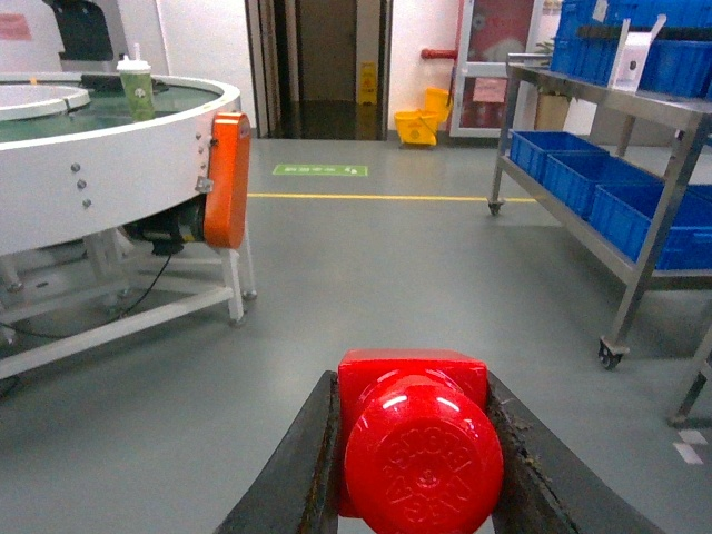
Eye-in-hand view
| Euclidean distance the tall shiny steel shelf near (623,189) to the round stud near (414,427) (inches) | 82.4 |
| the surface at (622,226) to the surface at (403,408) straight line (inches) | 71.7 |
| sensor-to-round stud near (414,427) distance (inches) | 2.9 |
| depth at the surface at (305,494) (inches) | 2.5 |
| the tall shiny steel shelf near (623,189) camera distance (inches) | 72.0 |
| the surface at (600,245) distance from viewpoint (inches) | 66.7 |
